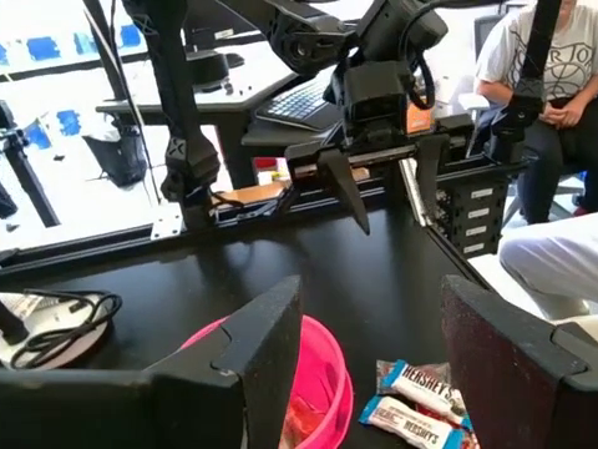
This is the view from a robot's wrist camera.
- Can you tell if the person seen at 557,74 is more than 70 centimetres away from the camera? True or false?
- True
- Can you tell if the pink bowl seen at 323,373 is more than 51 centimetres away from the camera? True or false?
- False
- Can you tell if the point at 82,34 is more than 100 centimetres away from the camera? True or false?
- True
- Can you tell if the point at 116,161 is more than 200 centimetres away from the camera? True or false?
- True
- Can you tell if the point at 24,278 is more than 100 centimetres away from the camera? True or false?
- False
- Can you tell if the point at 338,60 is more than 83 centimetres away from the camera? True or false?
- False
